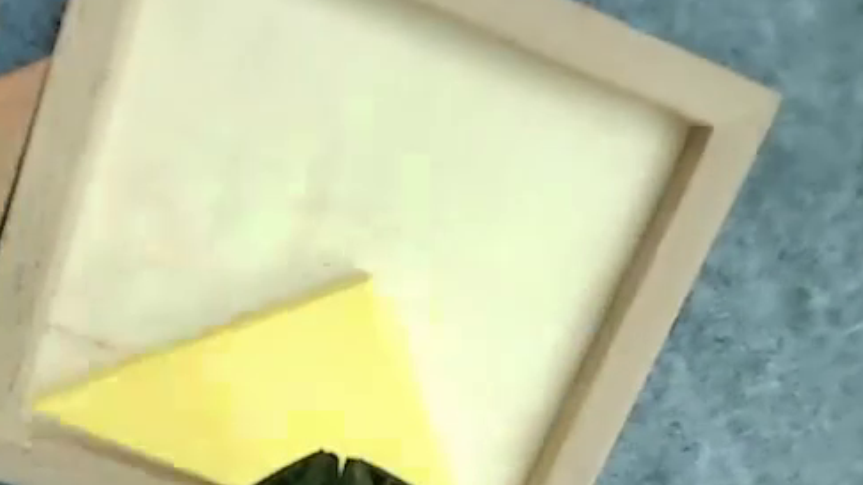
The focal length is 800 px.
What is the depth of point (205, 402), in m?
0.159
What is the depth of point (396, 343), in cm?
16.0
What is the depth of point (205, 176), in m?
0.150
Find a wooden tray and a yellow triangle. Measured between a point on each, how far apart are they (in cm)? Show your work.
Wooden tray: at (299, 95), depth ≈ 14.7 cm
Yellow triangle: at (308, 377), depth ≈ 15.8 cm
Offset across the image ≈ 5.3 cm
Depth offset = 15.8 - 14.7 = 1.1 cm
Distance = √(offset across the image² + depth offset²) = √(5.3² + 1.1²) = 5.4 cm
